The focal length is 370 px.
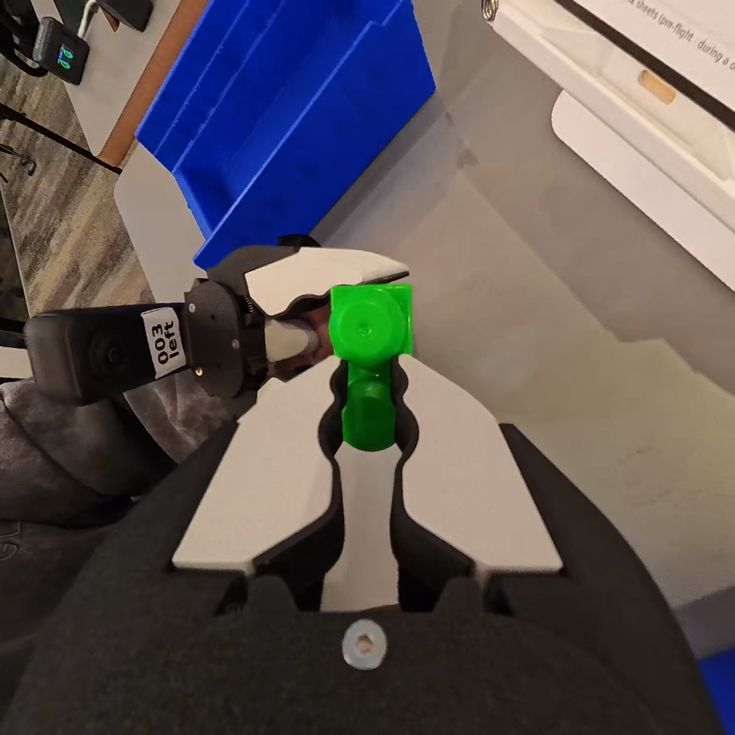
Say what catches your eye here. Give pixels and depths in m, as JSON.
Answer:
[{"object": "empty-looking blue bin", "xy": [291, 91], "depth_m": 0.470}]

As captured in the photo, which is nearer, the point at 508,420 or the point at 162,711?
the point at 162,711

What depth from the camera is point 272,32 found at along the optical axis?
432mm

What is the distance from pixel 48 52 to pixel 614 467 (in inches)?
41.37

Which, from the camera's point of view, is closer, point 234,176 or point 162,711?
point 162,711

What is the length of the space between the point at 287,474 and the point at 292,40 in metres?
0.543

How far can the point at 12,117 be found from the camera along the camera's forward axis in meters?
1.497

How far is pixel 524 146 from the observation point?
1.050 ft

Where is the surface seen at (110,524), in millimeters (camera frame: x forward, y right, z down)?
(434, -306, 190)

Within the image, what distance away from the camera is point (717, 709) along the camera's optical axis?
17.6 centimetres

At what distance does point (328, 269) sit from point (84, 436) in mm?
391

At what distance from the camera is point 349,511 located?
36.4cm

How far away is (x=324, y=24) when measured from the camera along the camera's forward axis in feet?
1.469

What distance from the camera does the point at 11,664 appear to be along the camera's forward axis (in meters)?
0.308

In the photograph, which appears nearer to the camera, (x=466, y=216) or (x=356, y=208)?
(x=466, y=216)

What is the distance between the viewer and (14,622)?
33.0 centimetres

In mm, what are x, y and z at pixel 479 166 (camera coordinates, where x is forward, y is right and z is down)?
(339, 100, -176)

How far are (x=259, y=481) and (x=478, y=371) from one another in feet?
0.880
